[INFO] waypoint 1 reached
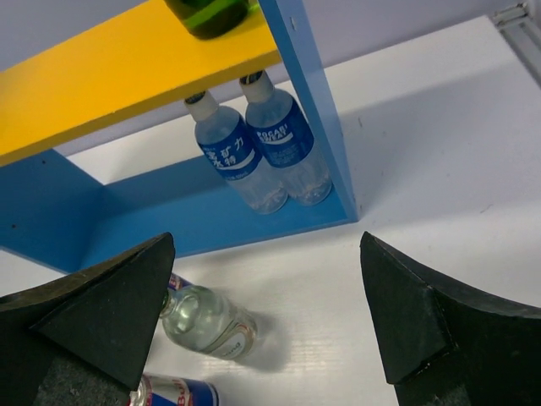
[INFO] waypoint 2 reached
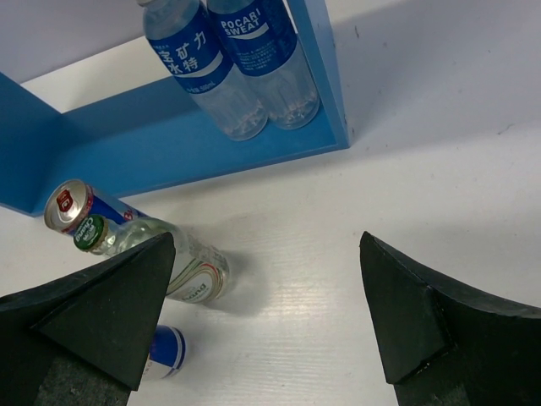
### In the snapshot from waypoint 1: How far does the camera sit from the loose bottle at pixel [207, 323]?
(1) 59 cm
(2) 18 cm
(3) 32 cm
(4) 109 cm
3

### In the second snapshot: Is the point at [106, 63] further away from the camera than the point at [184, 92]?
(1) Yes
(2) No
1

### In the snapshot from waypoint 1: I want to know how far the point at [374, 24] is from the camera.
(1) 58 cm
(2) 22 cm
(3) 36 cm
1

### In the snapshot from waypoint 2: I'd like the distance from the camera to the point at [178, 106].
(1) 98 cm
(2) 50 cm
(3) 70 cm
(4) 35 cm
2

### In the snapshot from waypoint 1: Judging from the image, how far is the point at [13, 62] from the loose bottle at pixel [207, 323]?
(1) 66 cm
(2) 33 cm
1

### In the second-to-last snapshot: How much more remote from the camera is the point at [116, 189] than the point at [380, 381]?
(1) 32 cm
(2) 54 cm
1

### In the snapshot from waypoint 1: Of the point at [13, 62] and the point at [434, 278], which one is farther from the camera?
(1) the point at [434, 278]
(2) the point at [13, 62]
2

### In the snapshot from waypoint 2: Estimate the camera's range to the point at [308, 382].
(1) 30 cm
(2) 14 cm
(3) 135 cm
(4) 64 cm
1

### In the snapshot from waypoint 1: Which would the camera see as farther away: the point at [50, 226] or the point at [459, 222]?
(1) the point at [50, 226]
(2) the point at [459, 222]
1

